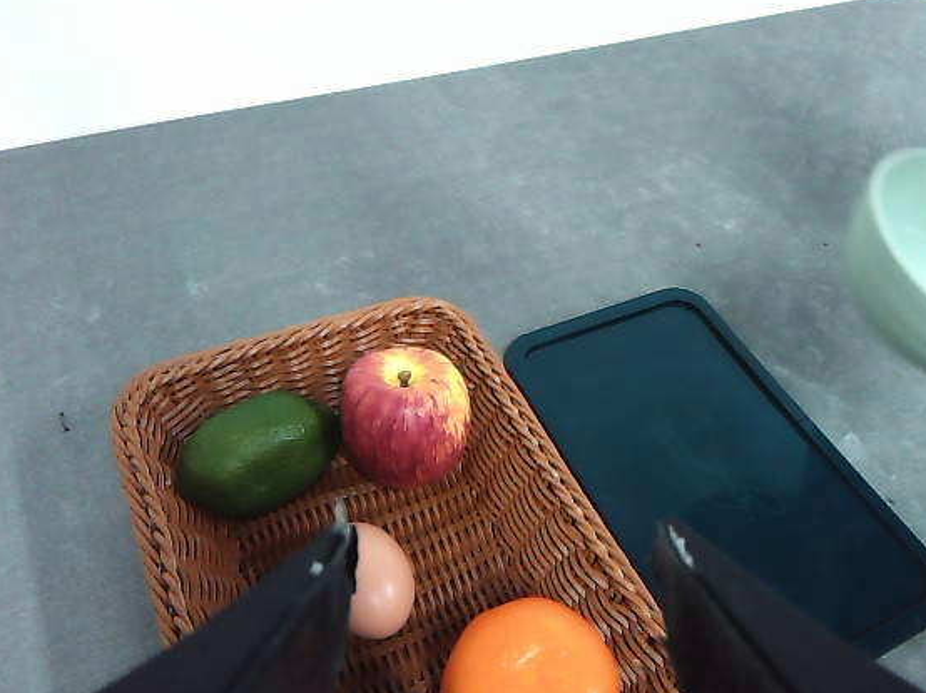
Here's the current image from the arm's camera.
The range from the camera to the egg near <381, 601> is 13.9 inches.
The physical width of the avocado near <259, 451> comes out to 2.2 inches.
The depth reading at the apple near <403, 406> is 15.1 inches.
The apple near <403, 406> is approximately 2.6 inches in width.
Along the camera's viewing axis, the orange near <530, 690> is 12.3 inches out.
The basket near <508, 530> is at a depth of 16.3 inches.
